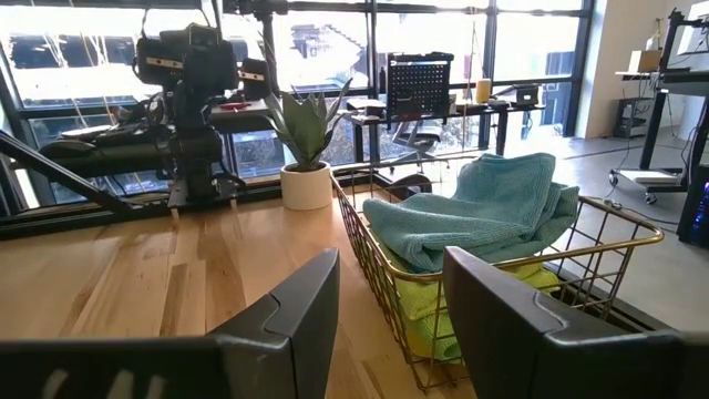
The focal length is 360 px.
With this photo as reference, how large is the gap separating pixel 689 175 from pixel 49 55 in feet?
17.88

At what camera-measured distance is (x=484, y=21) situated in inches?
177.28

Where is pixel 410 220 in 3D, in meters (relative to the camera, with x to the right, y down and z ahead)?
(0.052, 0.020, 0.373)

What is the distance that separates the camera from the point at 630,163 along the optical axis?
4.01 metres

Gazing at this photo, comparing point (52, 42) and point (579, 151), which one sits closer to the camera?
point (52, 42)

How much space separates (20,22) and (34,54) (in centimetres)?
23.8

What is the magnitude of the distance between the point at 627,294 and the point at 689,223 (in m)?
1.06

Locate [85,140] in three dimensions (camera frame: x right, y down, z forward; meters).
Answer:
(-0.795, -0.176, 1.034)

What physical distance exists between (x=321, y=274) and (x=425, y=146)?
3.50m

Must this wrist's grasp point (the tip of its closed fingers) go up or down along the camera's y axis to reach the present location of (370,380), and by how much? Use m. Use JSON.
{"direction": "down", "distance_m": 0.133}

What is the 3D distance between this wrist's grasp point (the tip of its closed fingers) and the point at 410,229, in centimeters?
25.9

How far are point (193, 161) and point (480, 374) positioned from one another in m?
0.69

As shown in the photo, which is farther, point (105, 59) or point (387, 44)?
point (387, 44)

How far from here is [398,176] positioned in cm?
82.0

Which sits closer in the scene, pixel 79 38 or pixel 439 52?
pixel 439 52

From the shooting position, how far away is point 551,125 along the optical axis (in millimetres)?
5376

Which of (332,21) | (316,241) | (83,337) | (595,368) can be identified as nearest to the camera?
(595,368)

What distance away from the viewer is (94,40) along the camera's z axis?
303.6 centimetres

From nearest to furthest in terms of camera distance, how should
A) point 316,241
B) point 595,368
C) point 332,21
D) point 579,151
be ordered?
point 595,368 → point 316,241 → point 332,21 → point 579,151

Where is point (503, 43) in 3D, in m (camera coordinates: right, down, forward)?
(1.870, -2.044, 4.663)

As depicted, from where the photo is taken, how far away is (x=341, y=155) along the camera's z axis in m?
3.36

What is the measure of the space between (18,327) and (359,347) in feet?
1.22

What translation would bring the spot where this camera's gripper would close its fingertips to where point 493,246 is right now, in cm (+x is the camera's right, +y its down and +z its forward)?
(11.4, 2.4, 22.5)

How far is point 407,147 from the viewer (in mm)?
3480

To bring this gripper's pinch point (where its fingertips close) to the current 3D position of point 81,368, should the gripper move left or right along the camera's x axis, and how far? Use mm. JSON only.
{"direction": "left", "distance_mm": 39}

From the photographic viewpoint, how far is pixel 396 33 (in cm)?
419.2

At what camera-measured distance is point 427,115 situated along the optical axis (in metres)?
2.76
